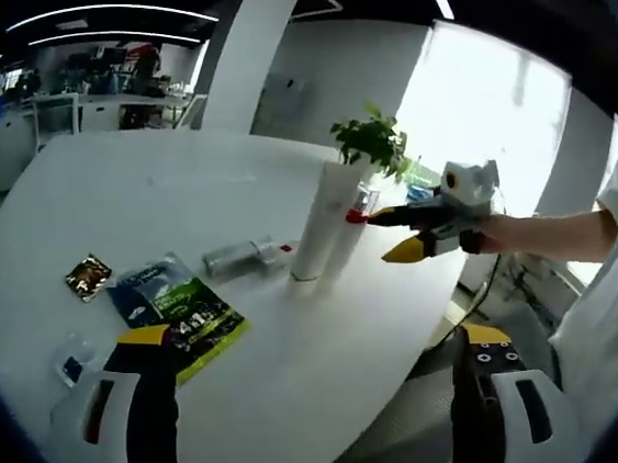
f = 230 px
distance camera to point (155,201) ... 38.6 cm
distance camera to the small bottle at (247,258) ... 31.8 cm
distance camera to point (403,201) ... 100.2 cm
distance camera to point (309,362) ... 23.2 cm
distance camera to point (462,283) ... 202.7 cm
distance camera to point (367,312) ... 33.0 cm
